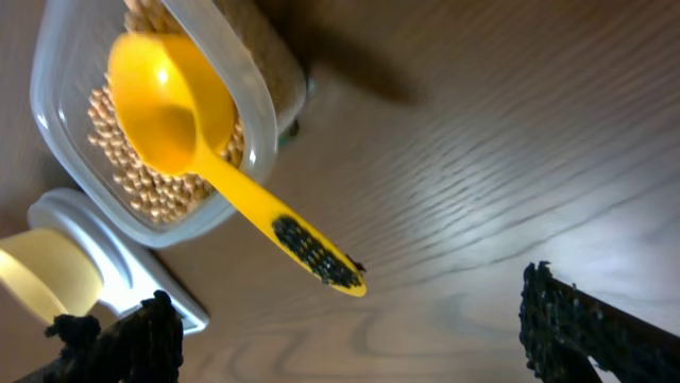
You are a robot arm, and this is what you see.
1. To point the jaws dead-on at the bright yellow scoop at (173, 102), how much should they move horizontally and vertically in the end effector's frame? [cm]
It's 8.2 centimetres left and 3.9 centimetres up in the gripper's frame.
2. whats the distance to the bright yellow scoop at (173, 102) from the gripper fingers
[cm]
Around 13.6 centimetres, I'd say.
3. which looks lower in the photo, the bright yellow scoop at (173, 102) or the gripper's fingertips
The gripper's fingertips are lower in the photo.
